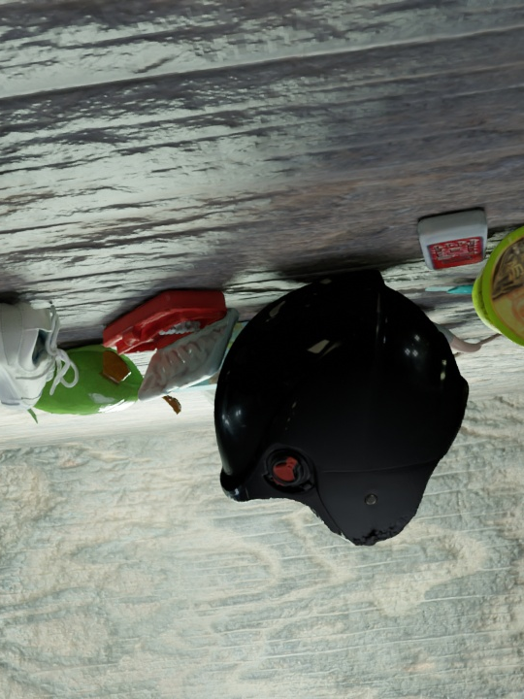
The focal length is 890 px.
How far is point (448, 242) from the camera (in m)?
0.758
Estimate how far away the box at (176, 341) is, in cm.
96.5
